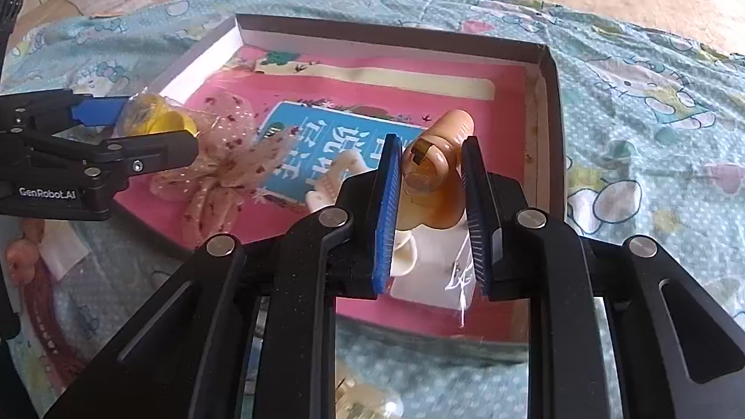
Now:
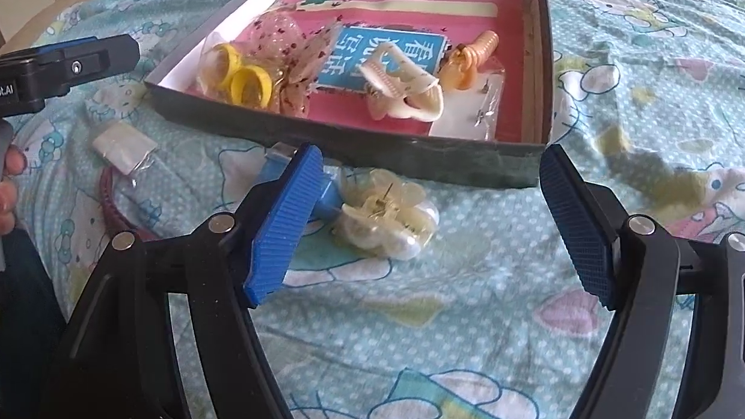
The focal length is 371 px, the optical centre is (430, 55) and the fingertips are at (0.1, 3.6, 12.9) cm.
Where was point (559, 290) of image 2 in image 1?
out of view
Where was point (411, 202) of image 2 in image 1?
[370, 383]
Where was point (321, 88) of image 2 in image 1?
[270, 197]
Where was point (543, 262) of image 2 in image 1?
out of view
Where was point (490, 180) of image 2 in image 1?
[470, 358]
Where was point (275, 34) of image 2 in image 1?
[224, 120]
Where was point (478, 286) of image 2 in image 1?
out of view
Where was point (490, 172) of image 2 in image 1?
[471, 353]
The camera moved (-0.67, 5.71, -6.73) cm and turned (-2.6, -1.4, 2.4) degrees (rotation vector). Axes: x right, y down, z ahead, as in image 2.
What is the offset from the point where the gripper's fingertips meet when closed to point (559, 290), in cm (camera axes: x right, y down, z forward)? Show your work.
Same point in image 1: out of view, so can't triangulate
Depth by eye: about 13.7 cm
Right of the camera: about 5.9 cm
Down from the camera: about 10.7 cm
From the fingertips = (right, down, depth) - fingertips = (5.9, 10.7, 13.7) - (0.1, 3.6, 12.9) = (5.8, 7.1, 0.8) cm
Would the fingertips close on that exact spot? no
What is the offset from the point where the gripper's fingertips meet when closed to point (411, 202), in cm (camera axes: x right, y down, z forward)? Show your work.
Same point in image 1: (370, 383)
Lens distortion: too large to triangulate
Depth by eye: about 16.1 cm
Right of the camera: about -0.9 cm
Down from the camera: about 6.8 cm
From the fingertips = (right, down, depth) - fingertips = (-0.9, 6.8, 16.1) - (0.1, 3.6, 12.9) = (-1.0, 3.2, 3.2) cm
Would the fingertips close on that exact spot? no
